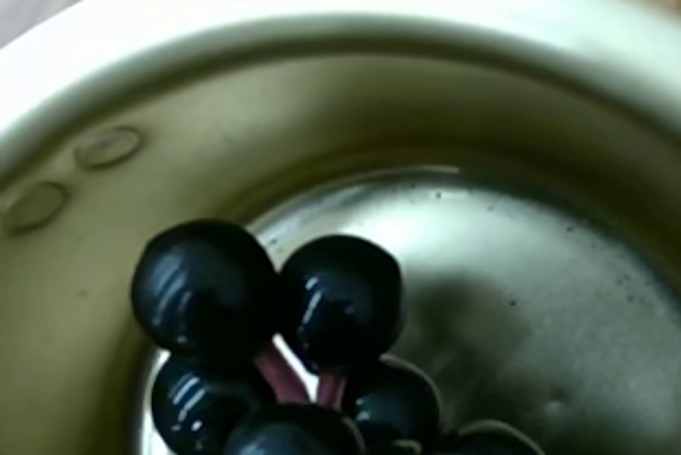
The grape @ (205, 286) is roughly 2.0 centimeters across.
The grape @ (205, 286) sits 11.6 centimeters from the camera.
